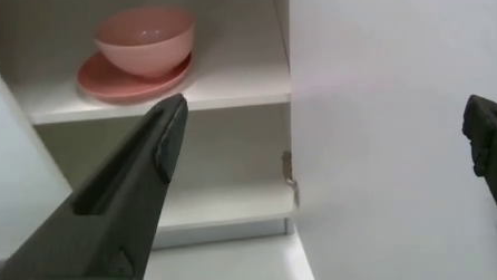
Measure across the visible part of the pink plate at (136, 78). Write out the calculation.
True span ≈ 14.8 cm
Opposite edges: (78, 77), (182, 79)
Apparent span = √((182 − 78)² + (79 − 77)²) = 104 px
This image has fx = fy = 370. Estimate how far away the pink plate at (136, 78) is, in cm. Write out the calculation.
Distance from the camera = focal length × true span ÷ apparent span = 370 × 14.8 ÷ 104 = 52.7 cm
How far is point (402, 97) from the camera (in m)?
0.24
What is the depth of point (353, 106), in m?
0.32
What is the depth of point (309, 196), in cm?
54.2
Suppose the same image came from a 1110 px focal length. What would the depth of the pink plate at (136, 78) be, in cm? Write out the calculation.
Distance from the camera = focal length × true span ÷ apparent span = 1110 × 14.8 ÷ 104 = 158.0 cm
